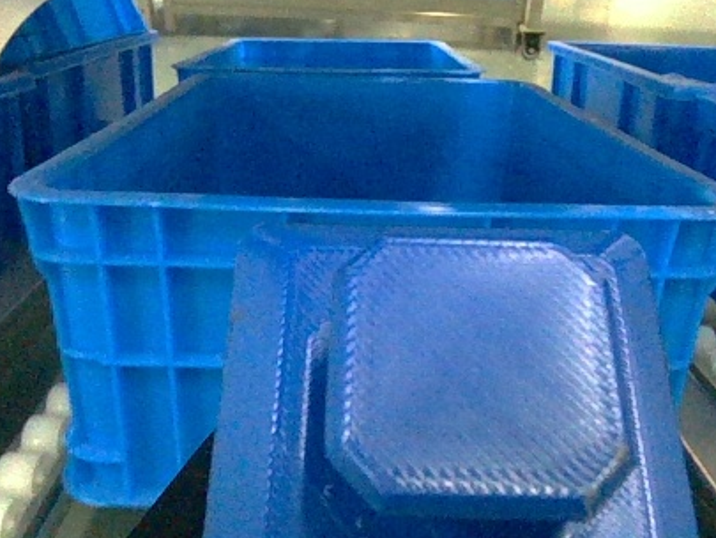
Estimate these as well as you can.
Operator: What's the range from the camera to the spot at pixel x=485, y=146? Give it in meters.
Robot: about 0.685 m
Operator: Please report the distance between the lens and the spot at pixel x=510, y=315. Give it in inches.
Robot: about 2.5 in
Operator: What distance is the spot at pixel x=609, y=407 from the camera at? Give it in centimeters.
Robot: about 6.1 cm
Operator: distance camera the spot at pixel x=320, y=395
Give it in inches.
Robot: about 2.4 in
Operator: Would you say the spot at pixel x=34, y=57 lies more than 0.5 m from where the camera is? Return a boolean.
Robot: true
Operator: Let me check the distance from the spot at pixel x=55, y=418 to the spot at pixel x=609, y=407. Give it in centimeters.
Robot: about 41.8 cm
